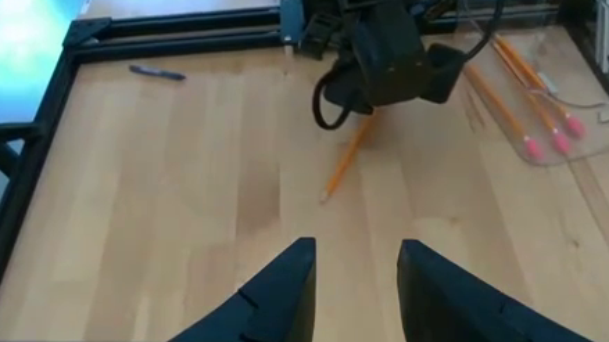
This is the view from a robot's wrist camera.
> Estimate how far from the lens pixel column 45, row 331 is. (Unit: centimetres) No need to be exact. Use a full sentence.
Pixel column 45, row 331 lies at roughly 43 centimetres from the camera.
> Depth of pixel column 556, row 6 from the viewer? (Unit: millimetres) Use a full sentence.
Looking through the camera, pixel column 556, row 6 is about 655 millimetres away.
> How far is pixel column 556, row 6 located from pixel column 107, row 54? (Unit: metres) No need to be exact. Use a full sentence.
The distance of pixel column 556, row 6 from pixel column 107, row 54 is about 0.67 metres.
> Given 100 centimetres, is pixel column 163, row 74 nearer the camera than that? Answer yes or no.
yes
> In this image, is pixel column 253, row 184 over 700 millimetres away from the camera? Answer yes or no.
no
